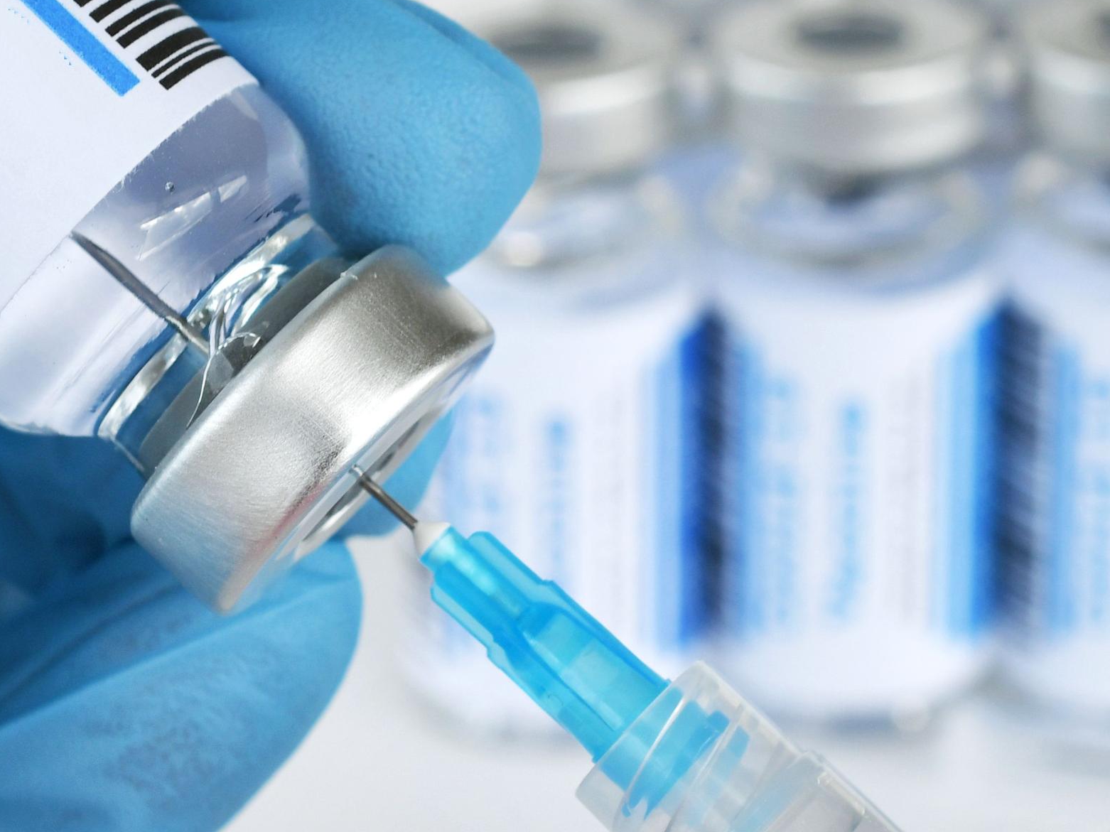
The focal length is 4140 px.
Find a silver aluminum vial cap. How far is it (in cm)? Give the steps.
Position in the image: (308, 428)
Endpoints: (169, 570), (445, 283)
Size in the image = sqrt((445 - 169)^2 + (570 - 283)^2) = 398 px
Real size: about 1.8 cm
Depth = focal length * real size / size in the image = 4140 * 1.8 / 398 = 18.7 cm
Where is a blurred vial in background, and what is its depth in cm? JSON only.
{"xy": [854, 357], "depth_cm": 27.8}
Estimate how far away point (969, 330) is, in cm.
28.0
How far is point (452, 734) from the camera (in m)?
0.295
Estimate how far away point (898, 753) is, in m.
0.291
